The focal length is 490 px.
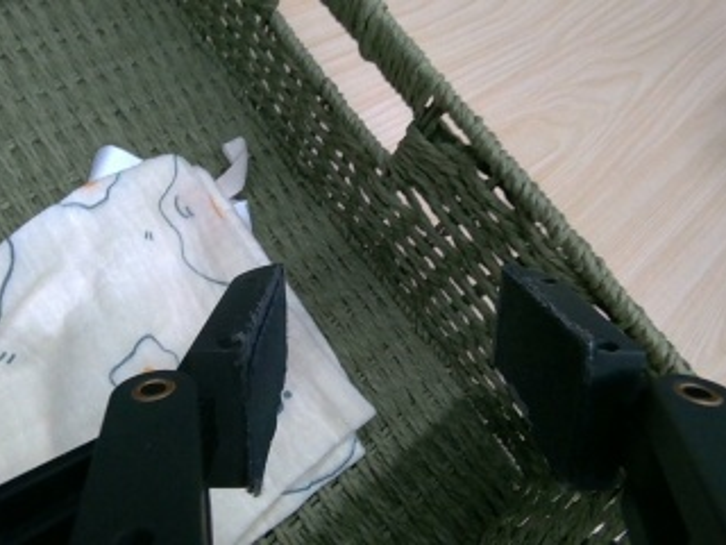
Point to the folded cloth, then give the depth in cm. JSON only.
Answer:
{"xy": [98, 307], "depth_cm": 19.0}

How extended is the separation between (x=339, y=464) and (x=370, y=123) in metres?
0.189

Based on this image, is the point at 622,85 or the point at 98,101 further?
the point at 622,85

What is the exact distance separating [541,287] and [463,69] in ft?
0.929

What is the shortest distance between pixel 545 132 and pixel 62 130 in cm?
28.7

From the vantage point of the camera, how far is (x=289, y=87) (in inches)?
8.83

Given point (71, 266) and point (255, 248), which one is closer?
point (71, 266)

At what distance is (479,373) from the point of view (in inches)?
8.78

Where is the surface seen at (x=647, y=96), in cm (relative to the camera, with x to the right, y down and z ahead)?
(21.8, -13.5, 38.1)

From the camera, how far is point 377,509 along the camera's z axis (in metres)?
0.210

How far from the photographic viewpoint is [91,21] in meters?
0.259

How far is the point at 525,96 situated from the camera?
342 mm

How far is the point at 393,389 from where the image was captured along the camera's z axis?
0.761 feet

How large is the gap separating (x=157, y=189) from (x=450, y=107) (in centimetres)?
13.3

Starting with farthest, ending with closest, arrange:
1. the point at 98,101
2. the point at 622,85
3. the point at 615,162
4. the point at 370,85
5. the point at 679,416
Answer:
the point at 622,85, the point at 615,162, the point at 370,85, the point at 98,101, the point at 679,416

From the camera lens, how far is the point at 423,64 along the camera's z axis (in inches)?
6.05

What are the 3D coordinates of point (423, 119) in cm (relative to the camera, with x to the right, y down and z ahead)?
(2.0, -5.1, 16.6)

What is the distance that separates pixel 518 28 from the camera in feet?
1.210
